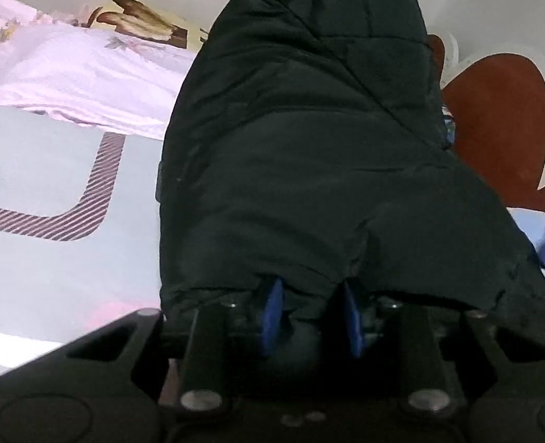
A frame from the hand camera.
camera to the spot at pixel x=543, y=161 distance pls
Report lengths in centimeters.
Estimated at 102.7 cm.

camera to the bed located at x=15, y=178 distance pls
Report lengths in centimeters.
Estimated at 27.5 cm.

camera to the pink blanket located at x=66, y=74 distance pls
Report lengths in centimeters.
Estimated at 45.7 cm.

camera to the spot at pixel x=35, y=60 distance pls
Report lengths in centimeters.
Estimated at 46.0 cm.

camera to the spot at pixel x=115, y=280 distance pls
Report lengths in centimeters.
Estimated at 25.6 cm.

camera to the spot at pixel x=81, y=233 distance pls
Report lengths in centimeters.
Estimated at 27.3 cm.

